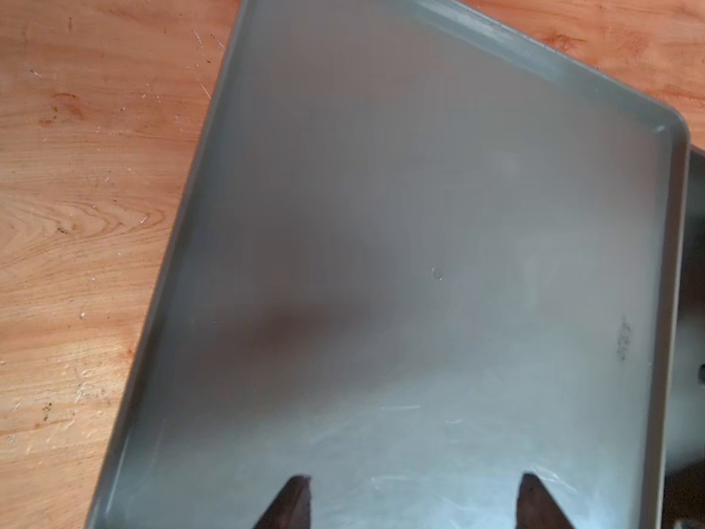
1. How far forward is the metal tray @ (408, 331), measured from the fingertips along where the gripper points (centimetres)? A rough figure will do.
6
